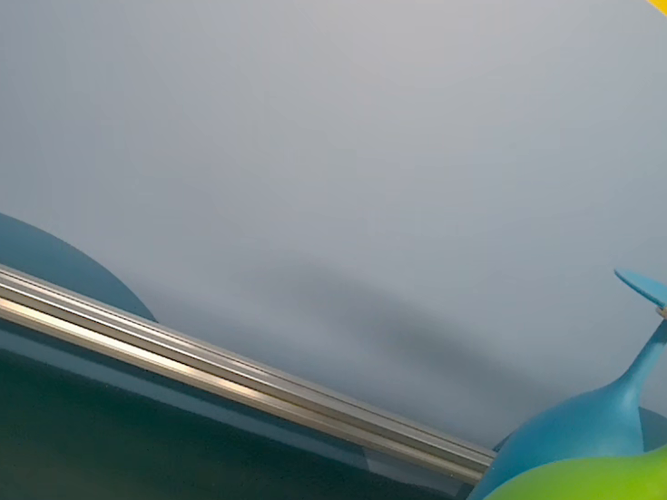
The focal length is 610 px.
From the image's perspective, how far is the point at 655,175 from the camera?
1.897ft

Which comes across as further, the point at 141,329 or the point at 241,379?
the point at 241,379

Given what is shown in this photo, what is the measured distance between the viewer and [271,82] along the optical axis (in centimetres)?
48.0

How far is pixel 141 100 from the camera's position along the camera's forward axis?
1.526ft

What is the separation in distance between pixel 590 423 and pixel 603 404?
13mm

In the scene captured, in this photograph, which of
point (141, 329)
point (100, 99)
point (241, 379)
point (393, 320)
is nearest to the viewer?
point (100, 99)

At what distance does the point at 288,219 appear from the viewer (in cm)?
53.3

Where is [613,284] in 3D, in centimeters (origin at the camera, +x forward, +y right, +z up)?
(62.4, 26.3, -3.5)

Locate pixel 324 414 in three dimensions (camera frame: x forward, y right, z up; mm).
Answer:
(579, -12, -151)

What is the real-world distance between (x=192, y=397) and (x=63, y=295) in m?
0.16

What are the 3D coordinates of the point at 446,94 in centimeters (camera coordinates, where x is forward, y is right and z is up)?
(51.3, 8.5, 11.2)

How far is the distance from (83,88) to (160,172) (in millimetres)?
83

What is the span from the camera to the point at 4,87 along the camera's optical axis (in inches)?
17.27

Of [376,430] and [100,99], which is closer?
[100,99]

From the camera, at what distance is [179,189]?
0.50 metres

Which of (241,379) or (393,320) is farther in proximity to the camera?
(393,320)

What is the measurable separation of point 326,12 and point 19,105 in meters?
0.24

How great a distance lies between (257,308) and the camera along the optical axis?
566 mm

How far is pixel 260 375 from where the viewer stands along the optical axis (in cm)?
54.7

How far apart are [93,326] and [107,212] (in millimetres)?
90

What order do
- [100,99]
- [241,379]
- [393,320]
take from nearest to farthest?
1. [100,99]
2. [241,379]
3. [393,320]

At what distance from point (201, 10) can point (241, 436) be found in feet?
1.15

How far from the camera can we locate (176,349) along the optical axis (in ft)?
1.68
